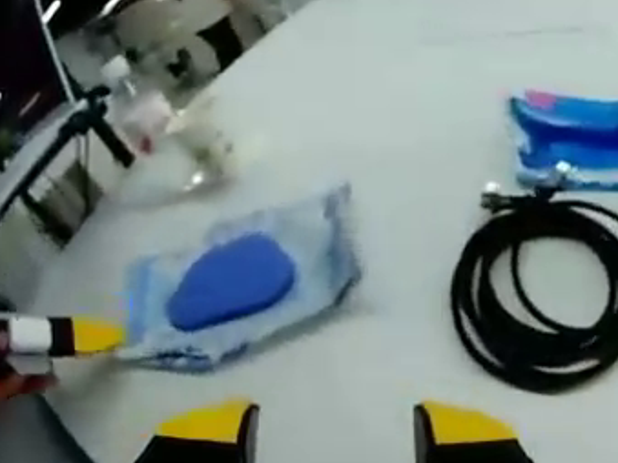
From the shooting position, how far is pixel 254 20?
2989 millimetres

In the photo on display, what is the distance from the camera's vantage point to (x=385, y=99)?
0.394 m

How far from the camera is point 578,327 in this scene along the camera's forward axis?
6.13 inches

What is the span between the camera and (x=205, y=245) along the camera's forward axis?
0.339 metres

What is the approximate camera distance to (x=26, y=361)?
8.24 inches

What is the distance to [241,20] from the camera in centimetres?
299.6

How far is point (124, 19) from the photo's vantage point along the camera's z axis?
3691 millimetres

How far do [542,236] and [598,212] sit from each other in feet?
0.128

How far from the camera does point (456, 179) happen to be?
26.5 centimetres

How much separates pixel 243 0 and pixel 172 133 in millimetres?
3161

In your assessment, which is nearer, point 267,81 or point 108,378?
point 108,378

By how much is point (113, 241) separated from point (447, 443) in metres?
0.476

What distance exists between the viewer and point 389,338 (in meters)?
0.206

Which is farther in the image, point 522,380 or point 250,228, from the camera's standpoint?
point 250,228

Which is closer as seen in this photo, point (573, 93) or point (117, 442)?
point (117, 442)

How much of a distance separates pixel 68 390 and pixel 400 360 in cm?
31.1

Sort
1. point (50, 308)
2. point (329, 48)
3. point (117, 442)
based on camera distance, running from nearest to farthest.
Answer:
point (117, 442) → point (50, 308) → point (329, 48)

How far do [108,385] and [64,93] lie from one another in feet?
1.500

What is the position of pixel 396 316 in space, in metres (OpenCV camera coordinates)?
(0.050, 0.049, 0.214)

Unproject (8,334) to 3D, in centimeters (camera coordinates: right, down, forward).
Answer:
(-20.5, 7.1, 19.8)

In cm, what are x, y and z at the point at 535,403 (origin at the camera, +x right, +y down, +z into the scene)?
(10.3, 8.1, 14.4)

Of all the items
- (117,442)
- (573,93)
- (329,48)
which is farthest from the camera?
(329,48)

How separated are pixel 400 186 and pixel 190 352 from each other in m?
0.197
